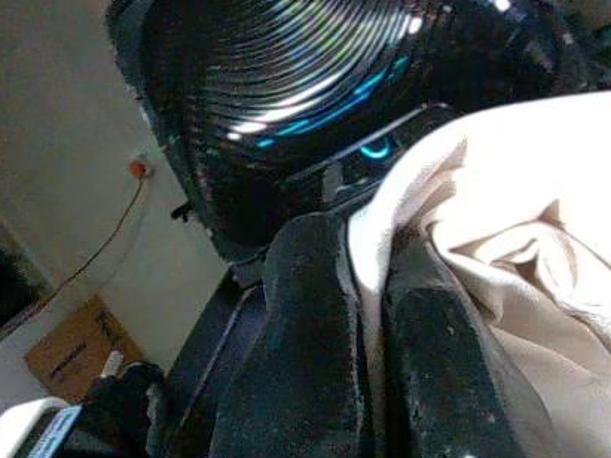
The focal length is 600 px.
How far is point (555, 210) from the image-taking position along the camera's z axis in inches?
3.82

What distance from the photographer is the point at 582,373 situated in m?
0.09

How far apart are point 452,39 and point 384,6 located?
82 mm

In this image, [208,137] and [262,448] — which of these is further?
[208,137]

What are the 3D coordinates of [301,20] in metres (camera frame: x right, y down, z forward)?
(-0.005, -0.238, 0.682)

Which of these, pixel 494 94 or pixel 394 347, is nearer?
pixel 394 347

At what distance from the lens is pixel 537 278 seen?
3.80 inches

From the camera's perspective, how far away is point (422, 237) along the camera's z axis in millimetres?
85

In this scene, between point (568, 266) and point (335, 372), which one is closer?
point (335, 372)

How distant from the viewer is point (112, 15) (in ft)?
2.43

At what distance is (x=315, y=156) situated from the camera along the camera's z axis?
758 mm

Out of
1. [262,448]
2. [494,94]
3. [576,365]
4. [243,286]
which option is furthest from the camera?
[243,286]

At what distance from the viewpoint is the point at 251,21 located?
70.0 centimetres

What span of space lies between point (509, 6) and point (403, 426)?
2.025 ft

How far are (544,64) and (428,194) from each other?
58.1 cm

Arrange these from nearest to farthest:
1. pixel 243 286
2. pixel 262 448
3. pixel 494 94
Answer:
pixel 262 448
pixel 494 94
pixel 243 286

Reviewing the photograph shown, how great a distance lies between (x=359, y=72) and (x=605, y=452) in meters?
0.64

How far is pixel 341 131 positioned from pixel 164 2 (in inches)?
10.28

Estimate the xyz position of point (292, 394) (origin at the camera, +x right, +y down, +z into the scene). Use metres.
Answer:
(-0.001, 0.017, 0.060)

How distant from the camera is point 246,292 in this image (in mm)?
986

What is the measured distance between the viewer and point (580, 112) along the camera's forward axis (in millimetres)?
90

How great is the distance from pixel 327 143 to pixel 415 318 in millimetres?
685

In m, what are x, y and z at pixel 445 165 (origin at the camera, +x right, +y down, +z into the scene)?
(0.020, -0.009, 0.085)
